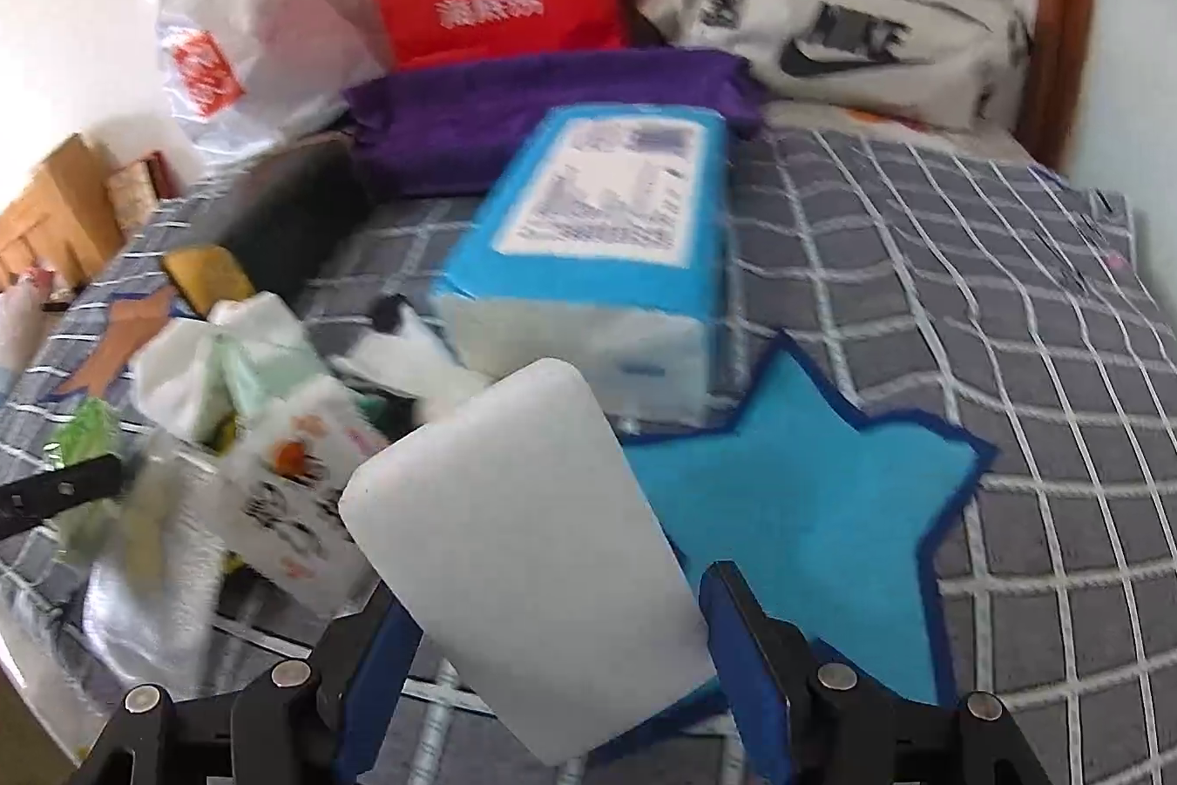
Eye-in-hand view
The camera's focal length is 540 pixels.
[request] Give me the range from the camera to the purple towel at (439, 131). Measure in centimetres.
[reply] approximately 37.7 centimetres
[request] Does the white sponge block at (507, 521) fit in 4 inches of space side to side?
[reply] yep
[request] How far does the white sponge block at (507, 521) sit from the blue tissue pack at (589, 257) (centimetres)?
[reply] approximately 10.4 centimetres
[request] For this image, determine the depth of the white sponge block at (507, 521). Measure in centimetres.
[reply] approximately 9.2 centimetres
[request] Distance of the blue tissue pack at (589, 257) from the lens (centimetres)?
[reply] approximately 16.6 centimetres
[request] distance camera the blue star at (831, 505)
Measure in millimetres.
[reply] approximately 159 millimetres
